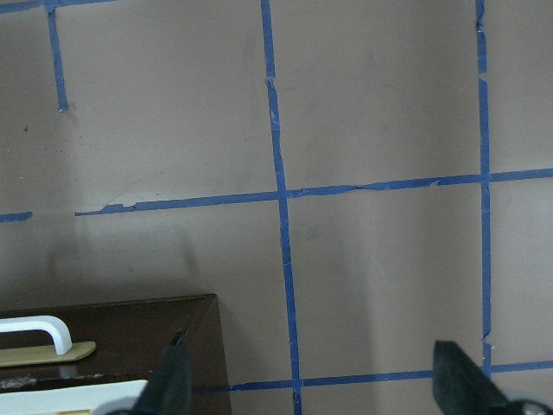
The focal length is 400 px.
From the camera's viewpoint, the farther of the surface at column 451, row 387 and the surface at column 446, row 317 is the surface at column 446, row 317.
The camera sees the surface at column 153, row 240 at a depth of 49 cm.
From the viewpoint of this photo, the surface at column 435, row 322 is 49 cm away.
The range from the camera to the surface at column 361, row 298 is 49 cm.
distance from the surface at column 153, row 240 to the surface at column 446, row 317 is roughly 37 cm
